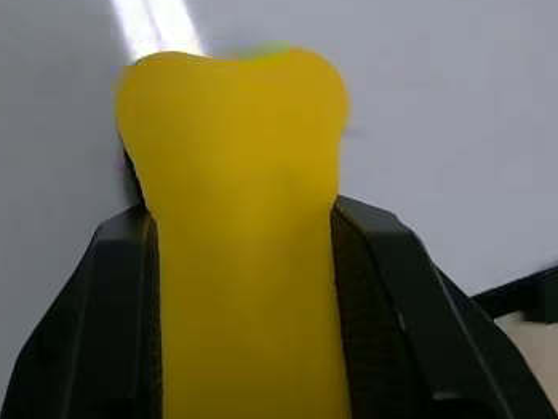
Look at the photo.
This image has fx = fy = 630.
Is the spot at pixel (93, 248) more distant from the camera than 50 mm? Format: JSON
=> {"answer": true}
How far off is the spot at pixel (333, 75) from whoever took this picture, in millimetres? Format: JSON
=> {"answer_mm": 104}
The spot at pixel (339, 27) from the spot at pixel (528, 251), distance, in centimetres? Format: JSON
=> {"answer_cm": 5.5}
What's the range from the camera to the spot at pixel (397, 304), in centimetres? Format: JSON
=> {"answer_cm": 7.3}
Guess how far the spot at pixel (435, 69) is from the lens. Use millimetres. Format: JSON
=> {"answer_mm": 127}
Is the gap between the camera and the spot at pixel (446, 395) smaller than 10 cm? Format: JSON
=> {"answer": true}
